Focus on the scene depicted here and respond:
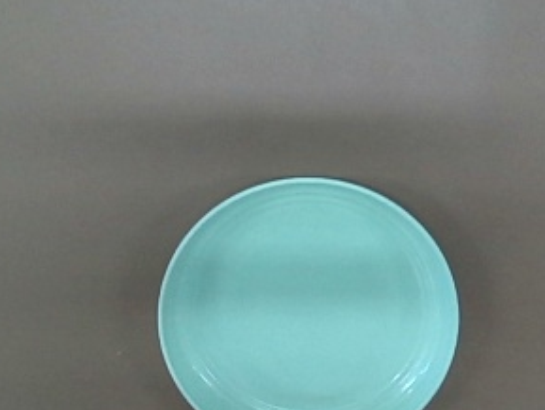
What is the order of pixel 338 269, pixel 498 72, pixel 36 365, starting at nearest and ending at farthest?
pixel 498 72 < pixel 338 269 < pixel 36 365

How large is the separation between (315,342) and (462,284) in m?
0.108

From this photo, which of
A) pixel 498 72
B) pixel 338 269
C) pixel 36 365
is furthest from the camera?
pixel 36 365

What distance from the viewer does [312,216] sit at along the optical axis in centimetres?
47.8

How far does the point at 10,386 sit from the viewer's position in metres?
0.527

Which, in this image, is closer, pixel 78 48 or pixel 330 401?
pixel 78 48

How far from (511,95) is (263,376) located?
252 millimetres

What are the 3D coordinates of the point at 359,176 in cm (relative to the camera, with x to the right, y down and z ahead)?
(5.7, -1.8, 47.8)

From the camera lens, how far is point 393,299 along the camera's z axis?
19.26 inches

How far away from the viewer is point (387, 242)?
0.478m

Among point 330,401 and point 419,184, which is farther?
point 330,401

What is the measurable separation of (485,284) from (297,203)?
0.464 feet

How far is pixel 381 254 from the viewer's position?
48.2cm

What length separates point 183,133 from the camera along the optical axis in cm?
47.8

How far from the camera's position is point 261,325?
0.500 m

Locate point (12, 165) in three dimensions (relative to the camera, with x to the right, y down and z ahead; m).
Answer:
(-0.169, -0.026, 0.489)

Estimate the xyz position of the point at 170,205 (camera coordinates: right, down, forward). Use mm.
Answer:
(-67, 0, 489)

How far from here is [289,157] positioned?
0.478 meters

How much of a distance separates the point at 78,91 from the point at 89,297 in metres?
0.140

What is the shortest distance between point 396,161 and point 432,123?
33 millimetres

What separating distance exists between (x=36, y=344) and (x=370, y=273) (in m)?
0.238

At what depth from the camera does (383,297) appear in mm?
489

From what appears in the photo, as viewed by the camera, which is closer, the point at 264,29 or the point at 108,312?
the point at 264,29
